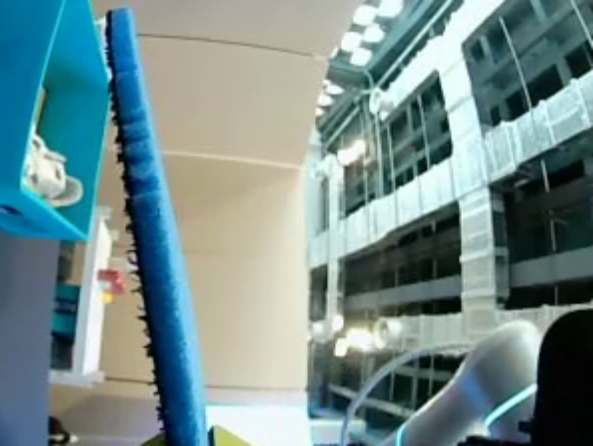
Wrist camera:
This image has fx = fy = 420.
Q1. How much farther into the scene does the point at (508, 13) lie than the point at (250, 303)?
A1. About 7.2 feet

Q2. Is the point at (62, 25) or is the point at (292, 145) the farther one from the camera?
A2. The point at (292, 145)

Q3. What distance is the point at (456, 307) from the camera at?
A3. About 19.0 feet

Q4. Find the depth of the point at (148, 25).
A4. About 7.0 feet

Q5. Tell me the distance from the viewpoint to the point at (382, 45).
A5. About 22.0 feet

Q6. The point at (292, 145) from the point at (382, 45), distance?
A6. About 15.9 feet

